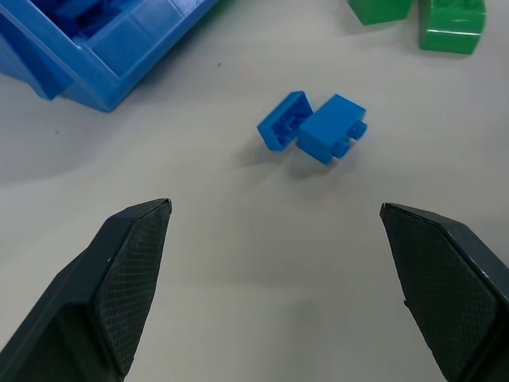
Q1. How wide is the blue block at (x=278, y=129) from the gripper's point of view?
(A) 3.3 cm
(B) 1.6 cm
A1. B

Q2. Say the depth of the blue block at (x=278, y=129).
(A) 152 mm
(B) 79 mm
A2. A

